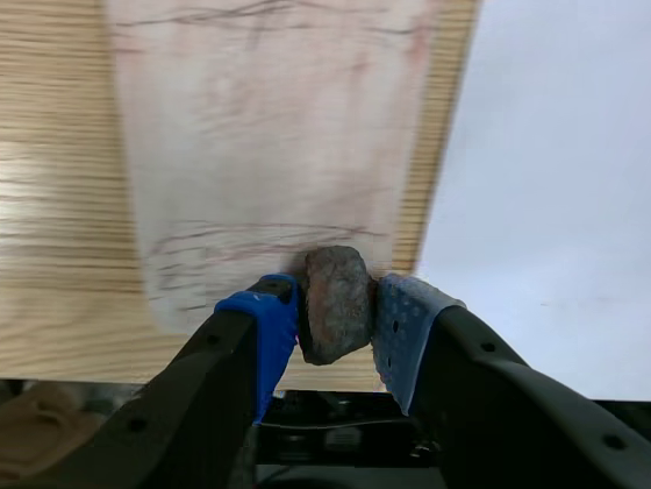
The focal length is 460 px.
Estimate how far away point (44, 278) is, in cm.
13.1
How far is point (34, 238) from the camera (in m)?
0.124
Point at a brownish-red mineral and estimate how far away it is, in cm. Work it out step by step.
Pixel: (337, 292)
Opposite edges: (302, 306), (372, 303)
Apparent span = √((372 − 302)² + (306 − 303)²) = 70 px
Physical span ≈ 2.2 cm
Distance from the camera = focal length × physical span / apparent span = 460 × 2.2 / 70 = 14.5 cm
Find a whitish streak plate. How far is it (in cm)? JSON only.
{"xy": [270, 129], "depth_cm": 10.6}
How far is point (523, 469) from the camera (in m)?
0.083
